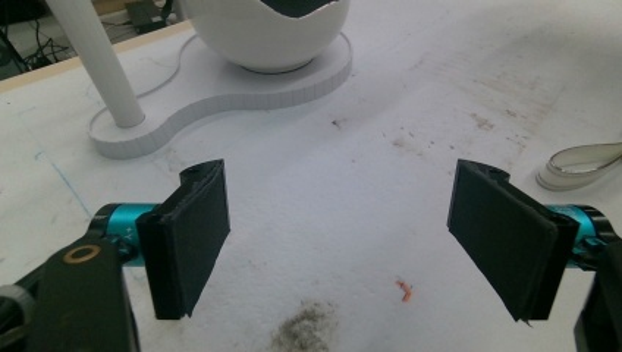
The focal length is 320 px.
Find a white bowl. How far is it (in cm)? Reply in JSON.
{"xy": [270, 41], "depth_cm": 23.6}
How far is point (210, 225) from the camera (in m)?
0.090
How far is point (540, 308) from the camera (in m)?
0.072
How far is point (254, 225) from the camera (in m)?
0.188
